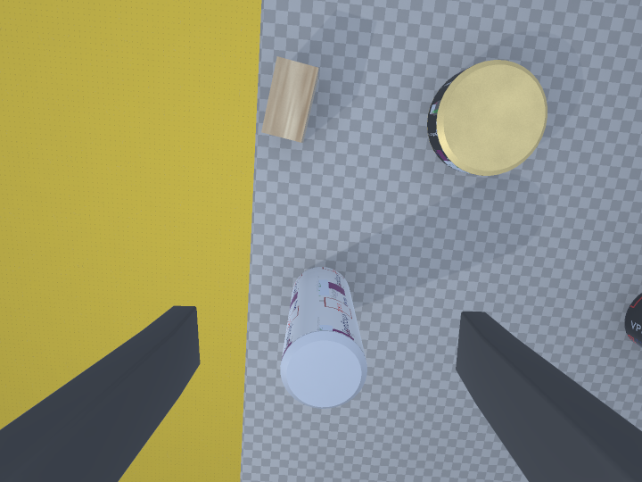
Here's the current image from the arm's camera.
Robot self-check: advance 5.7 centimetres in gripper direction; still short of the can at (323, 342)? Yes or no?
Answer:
Yes.
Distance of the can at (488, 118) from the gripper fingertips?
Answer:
~23.7 centimetres.
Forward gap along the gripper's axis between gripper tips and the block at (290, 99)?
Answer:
~16.6 centimetres.
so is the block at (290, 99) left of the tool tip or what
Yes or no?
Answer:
Yes.
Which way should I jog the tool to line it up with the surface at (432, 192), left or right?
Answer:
Right.
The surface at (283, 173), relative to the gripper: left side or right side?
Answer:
Left.
